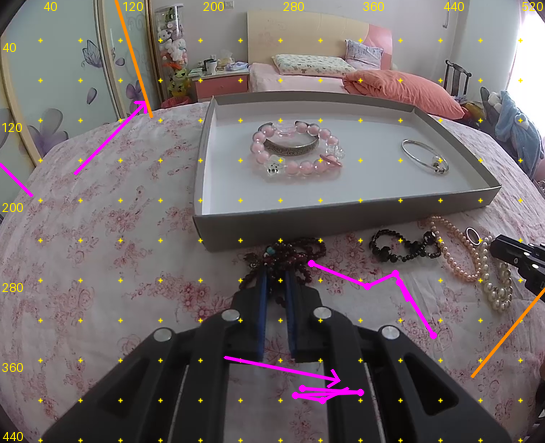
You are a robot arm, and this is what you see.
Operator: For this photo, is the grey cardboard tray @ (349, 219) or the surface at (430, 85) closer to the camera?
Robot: The grey cardboard tray @ (349, 219).
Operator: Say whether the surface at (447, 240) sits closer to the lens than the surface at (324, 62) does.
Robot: Yes.
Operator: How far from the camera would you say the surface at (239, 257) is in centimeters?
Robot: 14.3 cm.
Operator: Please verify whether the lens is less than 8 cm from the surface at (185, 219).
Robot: No.
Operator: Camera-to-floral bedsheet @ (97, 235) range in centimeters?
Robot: 14.9 cm.
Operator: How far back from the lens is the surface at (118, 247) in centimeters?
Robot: 14.3 cm.
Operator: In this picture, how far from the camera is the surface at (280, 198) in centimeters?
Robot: 17.6 cm.
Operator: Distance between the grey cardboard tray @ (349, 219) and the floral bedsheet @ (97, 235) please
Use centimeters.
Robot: 20.4 cm.
